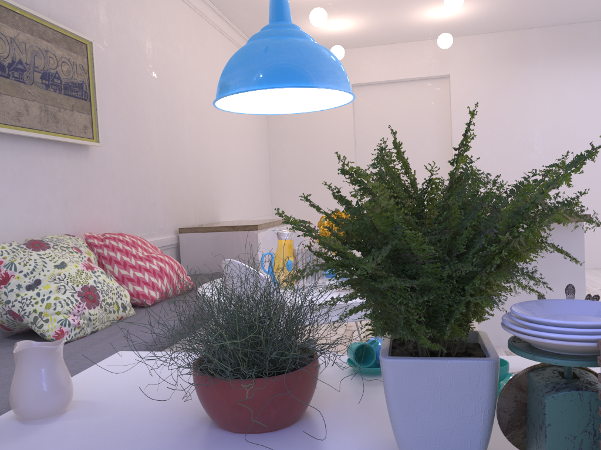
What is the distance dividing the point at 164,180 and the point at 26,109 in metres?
1.56

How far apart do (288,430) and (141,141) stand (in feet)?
10.3

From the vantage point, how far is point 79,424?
0.99 m

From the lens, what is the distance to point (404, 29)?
6066 mm

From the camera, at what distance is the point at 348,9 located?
5325 millimetres

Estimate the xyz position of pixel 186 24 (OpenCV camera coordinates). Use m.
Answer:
(-1.00, -1.75, 4.54)

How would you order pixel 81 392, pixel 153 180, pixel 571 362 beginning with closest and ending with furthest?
pixel 571 362
pixel 81 392
pixel 153 180

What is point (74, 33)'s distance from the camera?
290 centimetres

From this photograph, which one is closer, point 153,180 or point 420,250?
point 420,250

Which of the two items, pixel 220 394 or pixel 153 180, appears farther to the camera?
pixel 153 180

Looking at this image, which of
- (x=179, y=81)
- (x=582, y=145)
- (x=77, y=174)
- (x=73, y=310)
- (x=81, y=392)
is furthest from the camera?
(x=582, y=145)

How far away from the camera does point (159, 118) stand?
13.1ft

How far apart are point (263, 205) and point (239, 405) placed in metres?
5.82

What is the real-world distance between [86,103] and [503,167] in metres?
5.07

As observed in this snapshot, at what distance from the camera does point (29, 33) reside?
2.55 m

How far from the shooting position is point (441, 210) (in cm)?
73

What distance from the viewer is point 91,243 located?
9.39 ft

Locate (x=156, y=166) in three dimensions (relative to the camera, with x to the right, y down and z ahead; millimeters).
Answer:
(-1079, -439, 3912)

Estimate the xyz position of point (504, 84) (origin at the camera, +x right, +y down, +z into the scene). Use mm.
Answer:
(2493, -1718, 6363)

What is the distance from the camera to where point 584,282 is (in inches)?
128

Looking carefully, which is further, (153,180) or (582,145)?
(582,145)

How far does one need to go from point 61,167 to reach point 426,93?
198 inches

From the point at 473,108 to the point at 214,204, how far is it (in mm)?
3531
